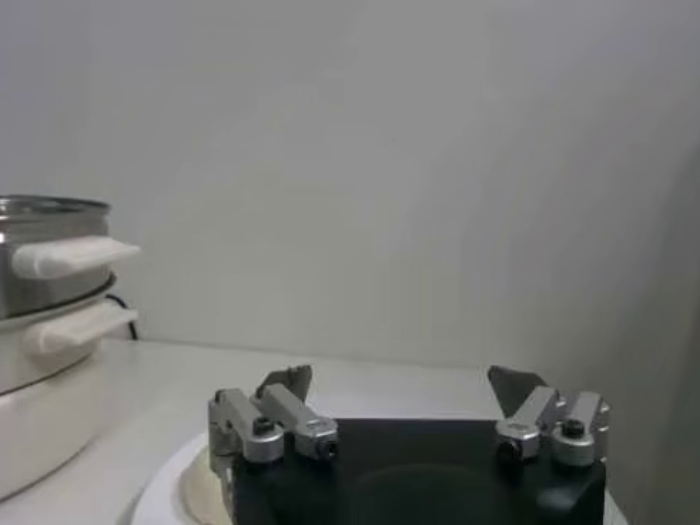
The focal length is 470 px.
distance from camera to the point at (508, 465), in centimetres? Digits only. 14.1
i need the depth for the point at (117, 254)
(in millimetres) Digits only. 391
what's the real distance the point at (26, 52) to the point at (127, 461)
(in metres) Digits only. 0.593
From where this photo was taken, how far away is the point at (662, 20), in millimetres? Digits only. 560
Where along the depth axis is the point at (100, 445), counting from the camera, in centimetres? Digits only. 44.6
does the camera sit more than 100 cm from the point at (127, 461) no
